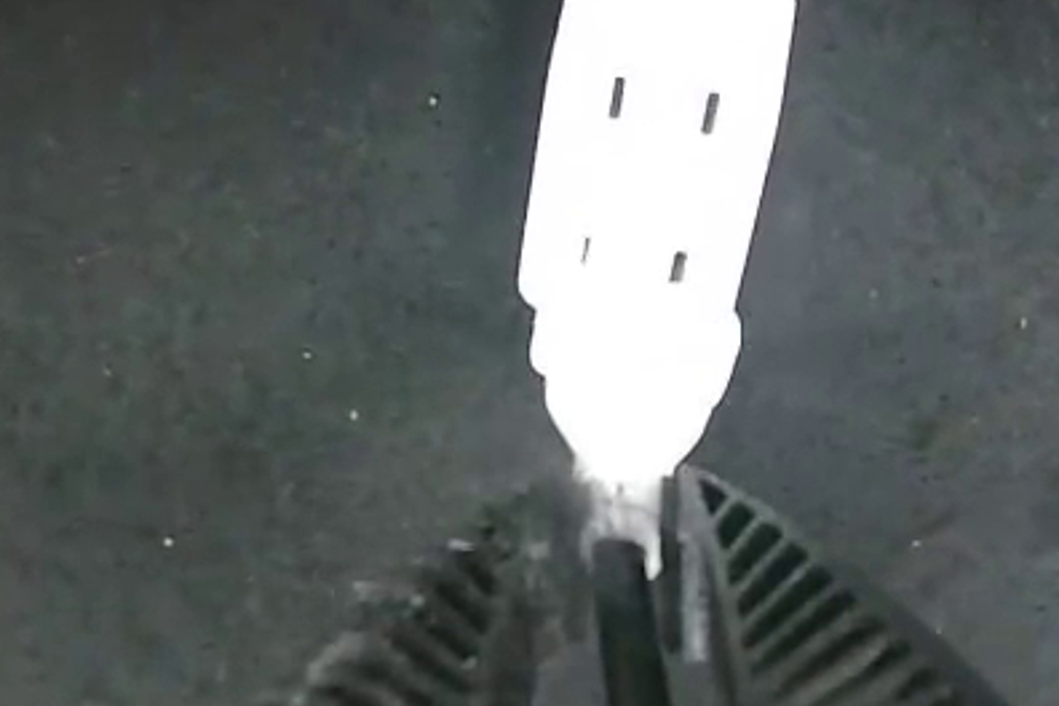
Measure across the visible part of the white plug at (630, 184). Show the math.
Real size ≈ 2.9 cm
Edges: (534, 168), (758, 207)
Apparent size = √((758 - 534)² + (207 - 168)²) = 227 px
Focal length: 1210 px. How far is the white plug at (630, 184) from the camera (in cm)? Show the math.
Depth = focal length × real size / apparent size = 1210 × 2.9 / 227 = 15.5 cm
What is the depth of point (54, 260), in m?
0.173
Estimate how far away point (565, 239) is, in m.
0.153
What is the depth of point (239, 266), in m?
0.176
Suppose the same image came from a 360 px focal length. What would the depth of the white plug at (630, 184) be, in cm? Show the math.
Depth = focal length × real size / apparent size = 360 × 2.9 / 227 = 4.6 cm
